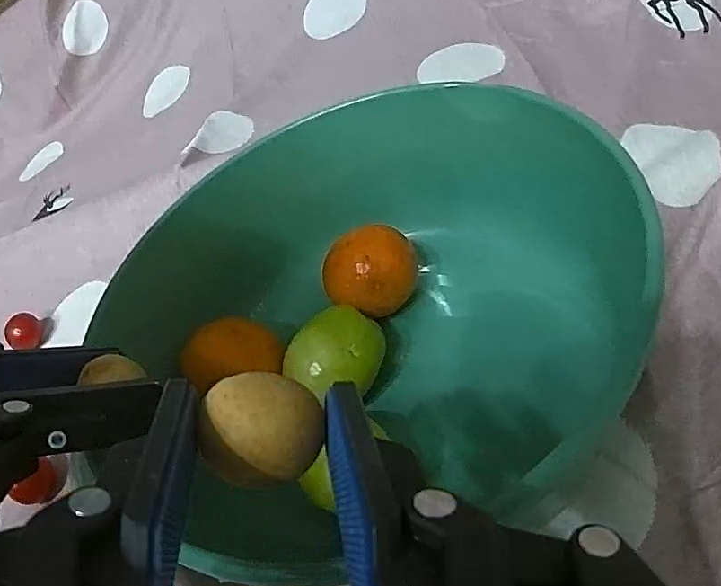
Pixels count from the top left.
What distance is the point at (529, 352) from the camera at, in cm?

roughly 21.0 centimeters

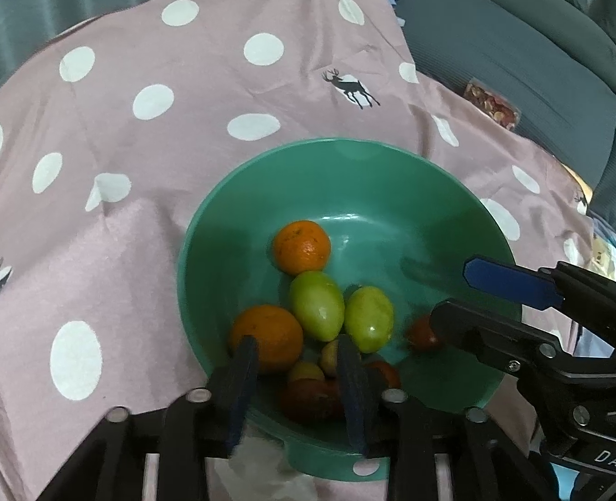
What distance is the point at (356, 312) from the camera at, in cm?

roughly 17.6 centimeters

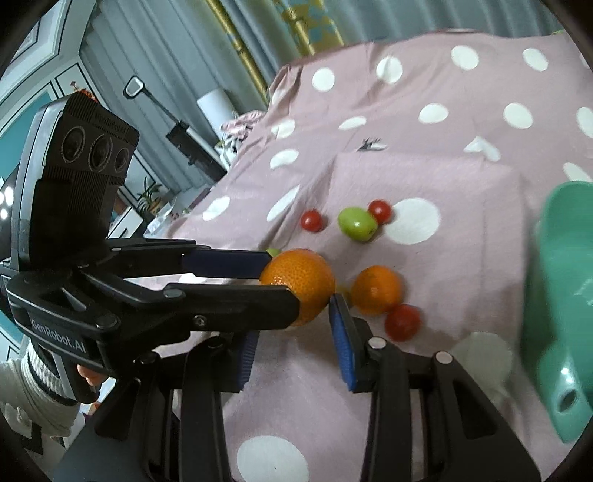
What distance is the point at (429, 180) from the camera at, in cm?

roughly 24.8 centimeters

